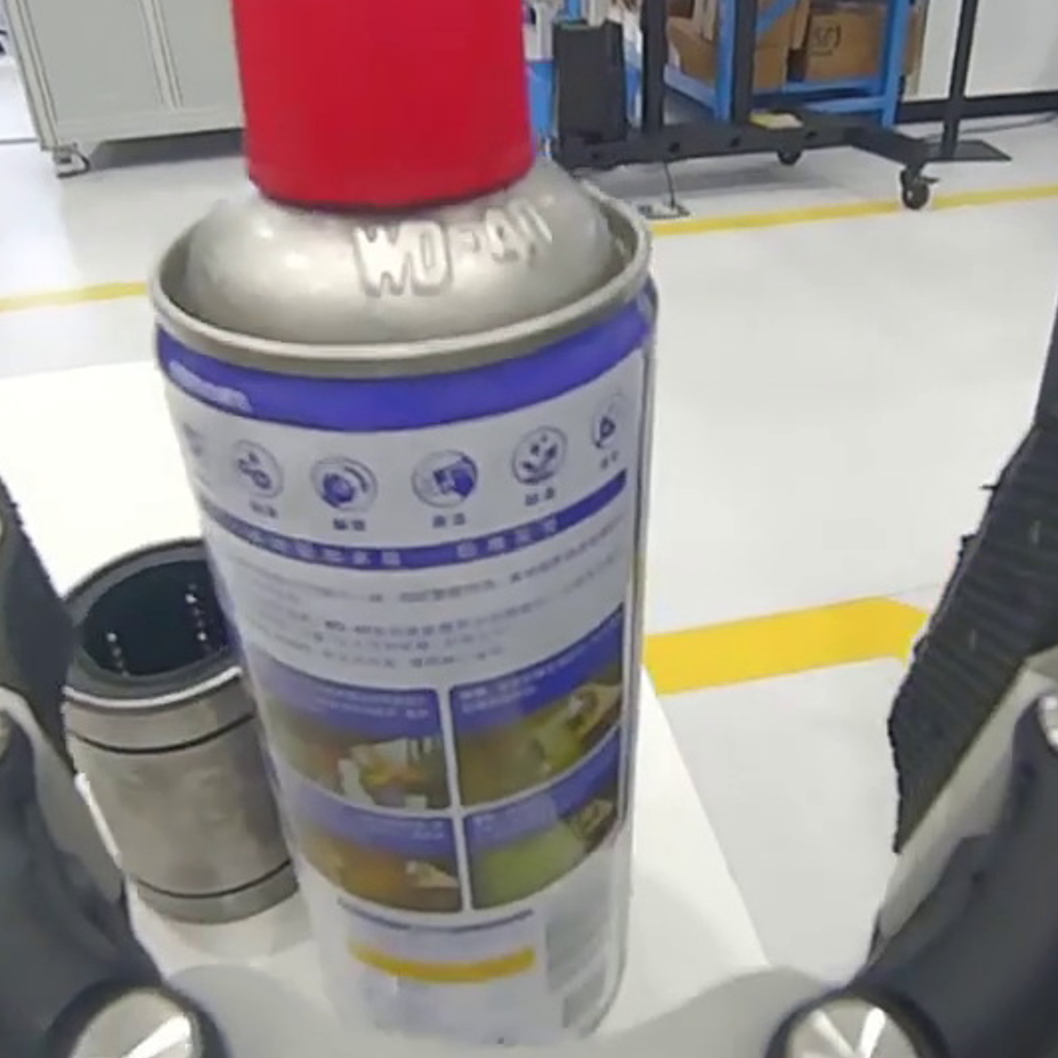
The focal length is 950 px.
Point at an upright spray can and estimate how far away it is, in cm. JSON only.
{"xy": [415, 596], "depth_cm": 11.6}
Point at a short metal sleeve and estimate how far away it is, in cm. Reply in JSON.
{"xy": [162, 754], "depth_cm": 18.1}
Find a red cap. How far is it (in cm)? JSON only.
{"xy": [383, 60], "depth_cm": 9.9}
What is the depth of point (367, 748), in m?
0.129
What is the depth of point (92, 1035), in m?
0.056
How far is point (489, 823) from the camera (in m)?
0.136
